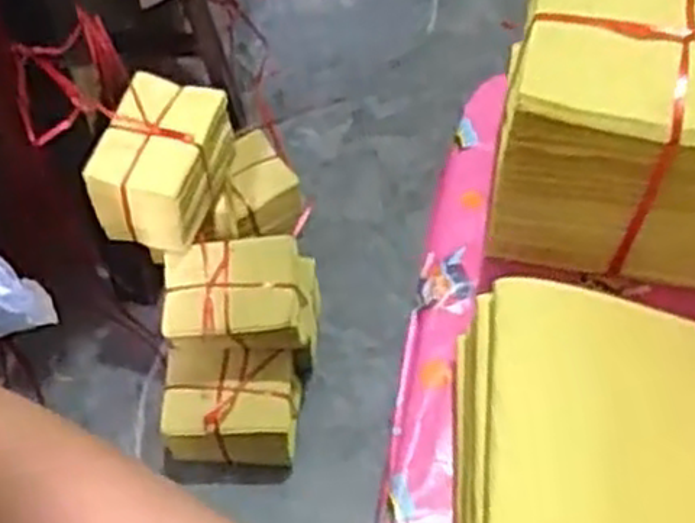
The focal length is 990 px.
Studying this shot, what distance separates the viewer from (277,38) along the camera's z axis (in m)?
1.750

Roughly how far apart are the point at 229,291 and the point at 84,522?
0.836m

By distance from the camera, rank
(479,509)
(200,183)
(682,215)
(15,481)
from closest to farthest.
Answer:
(15,481), (479,509), (682,215), (200,183)

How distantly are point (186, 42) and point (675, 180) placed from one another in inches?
44.03

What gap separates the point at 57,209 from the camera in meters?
1.372

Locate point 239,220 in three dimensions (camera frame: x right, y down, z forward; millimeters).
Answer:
(-152, -55, 1398)

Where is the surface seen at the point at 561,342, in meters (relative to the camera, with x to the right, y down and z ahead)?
(0.103, 0.040, 0.477)

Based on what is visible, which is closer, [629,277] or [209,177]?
[629,277]

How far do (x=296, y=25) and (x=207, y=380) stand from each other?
75.6 cm

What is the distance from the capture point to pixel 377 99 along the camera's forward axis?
5.460 feet

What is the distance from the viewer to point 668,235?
1.743 feet

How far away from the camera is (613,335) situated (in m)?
0.482

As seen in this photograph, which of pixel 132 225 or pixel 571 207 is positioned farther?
pixel 132 225

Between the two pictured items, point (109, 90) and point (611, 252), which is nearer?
point (611, 252)

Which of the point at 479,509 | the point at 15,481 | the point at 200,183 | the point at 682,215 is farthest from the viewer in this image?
the point at 200,183

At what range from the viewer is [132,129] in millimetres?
1154

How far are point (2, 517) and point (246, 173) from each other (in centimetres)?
109.1

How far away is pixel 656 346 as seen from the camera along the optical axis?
48.3 cm

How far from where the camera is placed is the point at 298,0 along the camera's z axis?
1.766m

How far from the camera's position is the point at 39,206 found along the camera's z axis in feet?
4.490

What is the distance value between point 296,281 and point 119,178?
237 millimetres

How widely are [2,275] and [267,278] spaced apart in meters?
0.364

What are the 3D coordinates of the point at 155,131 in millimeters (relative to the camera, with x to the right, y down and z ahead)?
(-221, -148, 1157)
